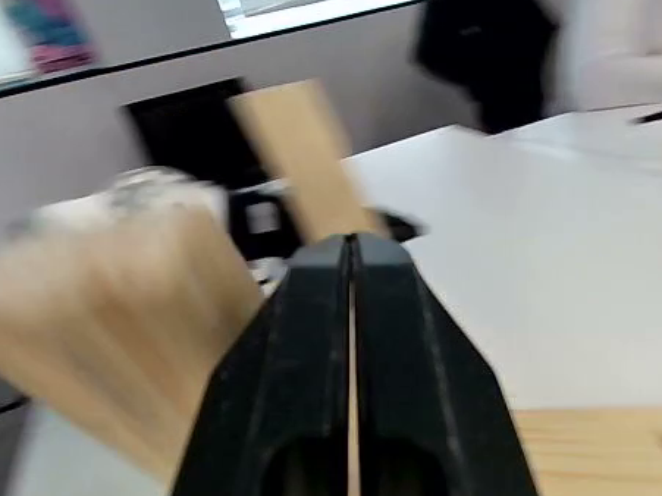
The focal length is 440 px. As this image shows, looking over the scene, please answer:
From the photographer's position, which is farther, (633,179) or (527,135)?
(527,135)

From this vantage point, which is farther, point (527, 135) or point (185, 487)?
point (527, 135)

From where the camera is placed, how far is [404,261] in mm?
76

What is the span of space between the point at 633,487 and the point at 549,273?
21.7cm

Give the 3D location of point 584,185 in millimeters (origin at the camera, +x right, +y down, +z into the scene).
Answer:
(309, -76, 536)

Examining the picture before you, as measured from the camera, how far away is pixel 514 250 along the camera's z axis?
1.492 feet

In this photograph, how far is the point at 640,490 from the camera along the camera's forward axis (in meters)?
0.220

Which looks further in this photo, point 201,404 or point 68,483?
point 68,483

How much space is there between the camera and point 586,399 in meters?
0.291

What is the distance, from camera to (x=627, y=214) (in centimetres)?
46.4

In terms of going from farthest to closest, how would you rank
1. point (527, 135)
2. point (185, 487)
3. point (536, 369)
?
1. point (527, 135)
2. point (536, 369)
3. point (185, 487)

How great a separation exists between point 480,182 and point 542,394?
36.2 cm

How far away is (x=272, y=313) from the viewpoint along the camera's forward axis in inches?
2.69

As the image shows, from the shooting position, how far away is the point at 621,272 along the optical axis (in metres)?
0.391

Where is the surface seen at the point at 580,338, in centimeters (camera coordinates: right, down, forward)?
(18.8, 6.8, 33.7)

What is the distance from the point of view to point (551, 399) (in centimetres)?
29.7

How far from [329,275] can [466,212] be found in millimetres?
500

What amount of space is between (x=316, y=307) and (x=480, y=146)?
72.9 cm

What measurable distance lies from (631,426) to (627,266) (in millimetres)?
189

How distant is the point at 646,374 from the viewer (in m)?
0.297

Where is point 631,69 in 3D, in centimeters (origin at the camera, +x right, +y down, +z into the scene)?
(51.9, -30.8, 75.1)

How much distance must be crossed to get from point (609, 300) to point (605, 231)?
4.55 inches

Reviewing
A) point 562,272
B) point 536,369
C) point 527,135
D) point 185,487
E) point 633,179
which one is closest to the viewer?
point 185,487
